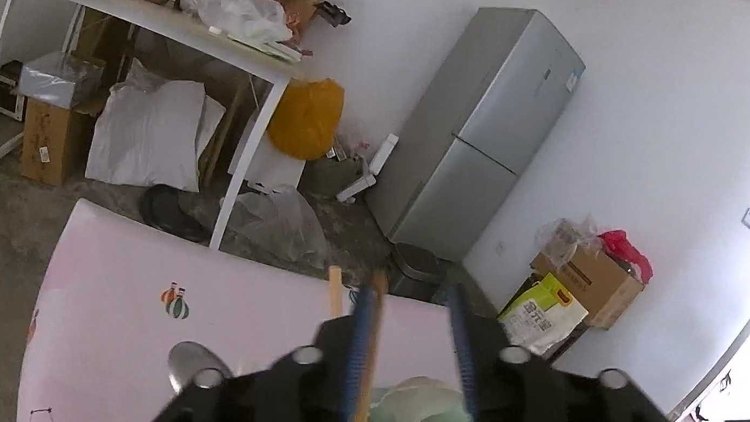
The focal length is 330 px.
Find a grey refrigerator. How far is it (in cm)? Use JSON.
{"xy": [507, 79], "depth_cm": 168.5}
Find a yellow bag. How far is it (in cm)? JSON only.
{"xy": [306, 116], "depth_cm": 152.2}
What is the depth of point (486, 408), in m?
0.062
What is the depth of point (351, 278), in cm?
149.4
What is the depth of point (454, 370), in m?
0.512
